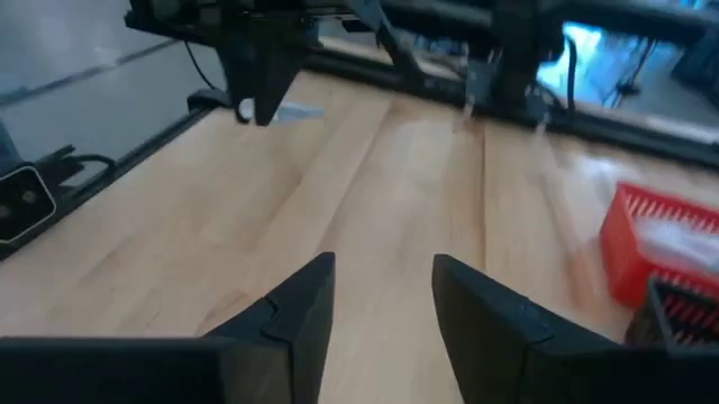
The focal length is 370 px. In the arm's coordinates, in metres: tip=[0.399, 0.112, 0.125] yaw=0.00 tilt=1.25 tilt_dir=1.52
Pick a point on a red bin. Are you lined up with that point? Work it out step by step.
Red bin: at (630, 268)
Going straight down, the gripper lands: below the picture
Gap right in the picture ≈ 0.216 m
Gap up in the picture ≈ 0.114 m
Picture right, in the arm's axes = (cos(yaw), sin(yaw)) = (cos(0.00), sin(0.00)) = (1.000, 0.000)
Picture up, in the arm's axes = (-sin(yaw), cos(yaw)) = (0.000, 1.000)
Move = gap right × picture right + gap up × picture up = 0.216 × (1.000, 0.000) + 0.114 × (0.000, 1.000) = (0.216, 0.114) m
Goal = tip + move = (0.399, 0.112) + (0.216, 0.114) = (0.615, 0.226) m
Distance to move = √(0.216² + 0.114²) = 0.244 m
Lined up (within 0.02 m)? 0.244 ≥ 0.02, so no
